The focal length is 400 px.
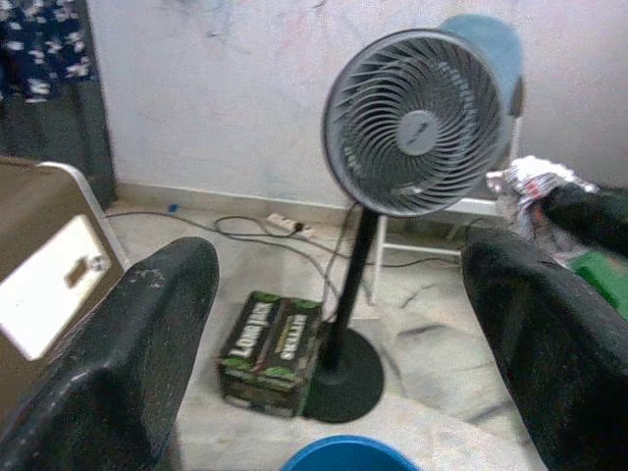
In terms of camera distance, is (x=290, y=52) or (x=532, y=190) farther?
(x=290, y=52)

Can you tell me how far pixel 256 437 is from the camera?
2.840 ft

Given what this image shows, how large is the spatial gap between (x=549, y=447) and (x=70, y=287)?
309 mm

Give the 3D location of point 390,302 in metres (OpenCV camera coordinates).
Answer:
(0.233, 0.216, 1.252)

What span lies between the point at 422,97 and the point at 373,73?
0.256 ft

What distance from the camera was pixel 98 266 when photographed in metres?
0.320

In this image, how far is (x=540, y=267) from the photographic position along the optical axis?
0.241 feet

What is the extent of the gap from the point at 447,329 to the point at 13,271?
115.8 cm

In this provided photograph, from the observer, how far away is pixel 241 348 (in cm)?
87.3

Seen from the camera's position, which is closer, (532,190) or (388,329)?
(532,190)

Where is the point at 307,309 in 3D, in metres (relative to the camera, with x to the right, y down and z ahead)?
(-0.021, 0.183, 0.962)

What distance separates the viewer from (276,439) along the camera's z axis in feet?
2.847

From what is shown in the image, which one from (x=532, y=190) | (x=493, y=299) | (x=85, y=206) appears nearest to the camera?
(x=493, y=299)

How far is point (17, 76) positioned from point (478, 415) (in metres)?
1.257

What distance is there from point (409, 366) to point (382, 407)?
158 mm

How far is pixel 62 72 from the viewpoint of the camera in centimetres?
93.3

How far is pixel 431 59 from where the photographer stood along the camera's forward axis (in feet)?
1.769

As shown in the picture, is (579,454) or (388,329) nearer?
(579,454)

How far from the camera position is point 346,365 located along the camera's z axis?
1.017m

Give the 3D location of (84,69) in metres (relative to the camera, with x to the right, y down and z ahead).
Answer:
(-0.575, -0.410, 0.983)

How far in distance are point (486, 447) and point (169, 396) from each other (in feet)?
3.483

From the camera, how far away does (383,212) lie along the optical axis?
0.602 meters

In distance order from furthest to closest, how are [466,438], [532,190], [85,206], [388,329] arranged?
[388,329], [466,438], [85,206], [532,190]
